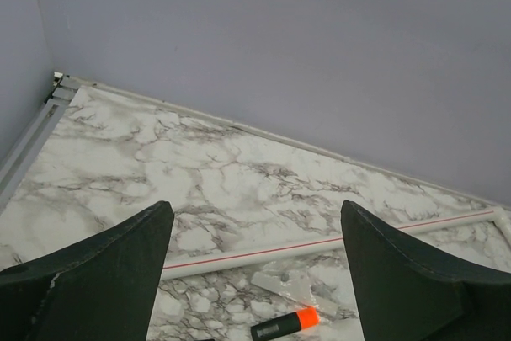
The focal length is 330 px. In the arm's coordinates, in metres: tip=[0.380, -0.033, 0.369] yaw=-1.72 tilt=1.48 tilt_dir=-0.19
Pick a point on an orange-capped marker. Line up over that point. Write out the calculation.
Orange-capped marker: at (285, 325)
Where the gripper would land: (165, 328)
Offset right in the picture ≈ 0.167 m
Offset up in the picture ≈ 0.011 m
Picture right, in the arm's axes = (cos(yaw), sin(yaw)) = (cos(-1.72), sin(-1.72)) = (-0.149, -0.989)
Picture up, in the arm's axes = (-sin(yaw), cos(yaw)) = (0.989, -0.149)
Move = offset right × picture right + offset up × picture up = 0.167 × (-0.149, -0.989) + 0.011 × (0.989, -0.149) = (-0.014, -0.167) m
Target = tip + move = (0.380, -0.033) + (-0.014, -0.167) = (0.366, -0.200) m
Length of the move = √((-0.014)² + (-0.167)²) = 0.168 m
Lined up to begin with (within 0.02 m)? 0.168 ≥ 0.02, so no
